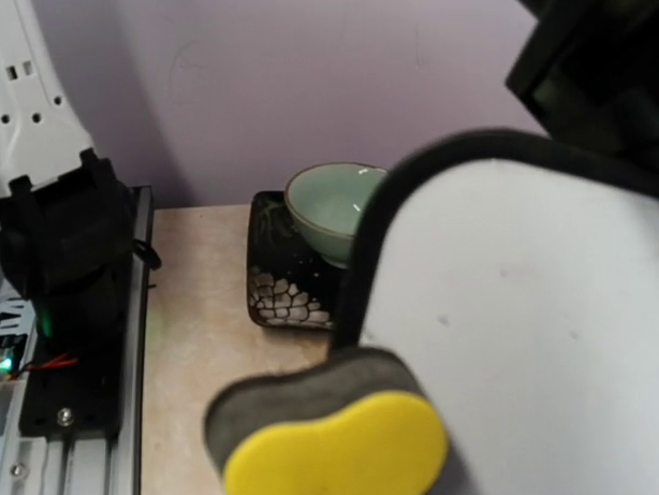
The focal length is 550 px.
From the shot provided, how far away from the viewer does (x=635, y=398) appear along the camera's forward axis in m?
0.091

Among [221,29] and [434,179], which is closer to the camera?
[434,179]

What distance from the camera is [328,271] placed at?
0.476 meters

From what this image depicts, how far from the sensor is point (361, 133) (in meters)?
0.598

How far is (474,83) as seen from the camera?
1.913 feet

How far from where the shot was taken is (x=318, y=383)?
0.279 ft

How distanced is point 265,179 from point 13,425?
0.370m

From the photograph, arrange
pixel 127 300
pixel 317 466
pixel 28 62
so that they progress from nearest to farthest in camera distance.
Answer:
pixel 317 466
pixel 28 62
pixel 127 300

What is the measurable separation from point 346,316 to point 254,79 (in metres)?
0.480

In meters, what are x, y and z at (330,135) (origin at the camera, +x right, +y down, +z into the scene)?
(0.001, -0.122, 0.592)

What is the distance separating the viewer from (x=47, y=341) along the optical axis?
0.388 metres

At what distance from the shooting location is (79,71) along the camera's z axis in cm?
50.0

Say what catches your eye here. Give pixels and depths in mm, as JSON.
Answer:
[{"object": "whiteboard", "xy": [543, 310], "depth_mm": 93}, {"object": "bowl", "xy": [334, 207], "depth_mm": 505}, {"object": "eraser", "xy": [328, 443], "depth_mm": 75}]

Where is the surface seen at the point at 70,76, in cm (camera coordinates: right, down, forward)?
(-25.9, -17.0, 50.2)

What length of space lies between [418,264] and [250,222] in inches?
16.71

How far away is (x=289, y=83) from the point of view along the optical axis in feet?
1.789

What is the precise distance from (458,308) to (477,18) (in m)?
0.524

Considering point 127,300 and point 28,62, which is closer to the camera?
point 28,62
